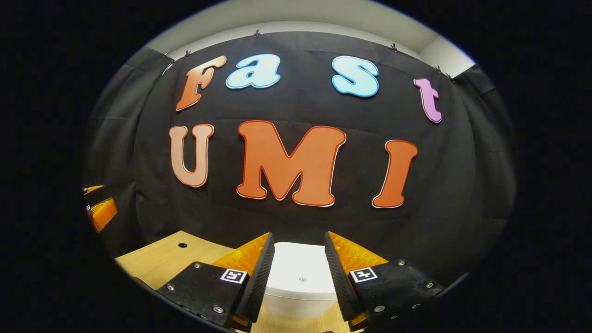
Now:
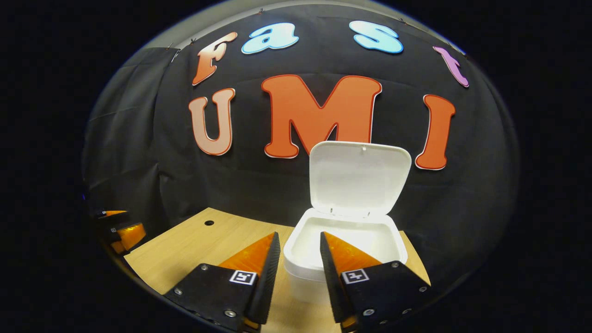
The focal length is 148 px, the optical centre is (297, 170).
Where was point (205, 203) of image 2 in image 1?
[178, 227]
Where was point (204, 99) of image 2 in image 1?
[184, 129]
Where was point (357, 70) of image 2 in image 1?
[326, 119]
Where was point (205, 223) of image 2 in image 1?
[179, 244]
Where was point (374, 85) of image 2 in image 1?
[339, 136]
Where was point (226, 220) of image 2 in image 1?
[199, 245]
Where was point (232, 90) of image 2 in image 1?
[211, 127]
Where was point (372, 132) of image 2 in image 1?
[332, 181]
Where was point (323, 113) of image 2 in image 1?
[290, 162]
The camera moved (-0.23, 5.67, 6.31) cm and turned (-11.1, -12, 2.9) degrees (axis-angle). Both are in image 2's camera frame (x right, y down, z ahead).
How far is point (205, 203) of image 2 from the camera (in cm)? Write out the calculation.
Match in image 1: (178, 227)
Lens distortion: too large to triangulate
Depth by eye ≈ 66.2 cm
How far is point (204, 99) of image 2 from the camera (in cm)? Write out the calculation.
Match in image 1: (184, 129)
Lens distortion: too large to triangulate
Depth by eye ≈ 44.8 cm
